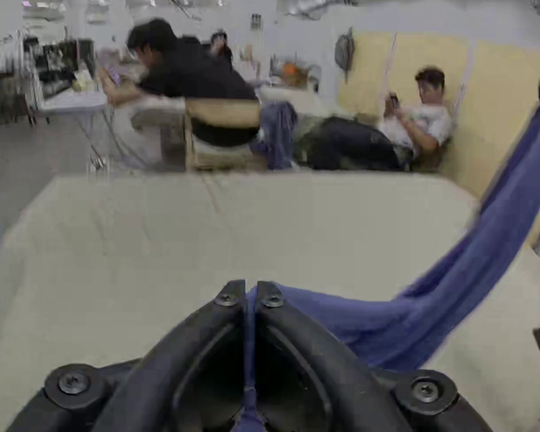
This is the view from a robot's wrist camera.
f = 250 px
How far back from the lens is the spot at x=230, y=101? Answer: About 102.4 cm
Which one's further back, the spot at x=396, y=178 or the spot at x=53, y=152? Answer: The spot at x=53, y=152
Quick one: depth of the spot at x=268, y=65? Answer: About 556.1 cm
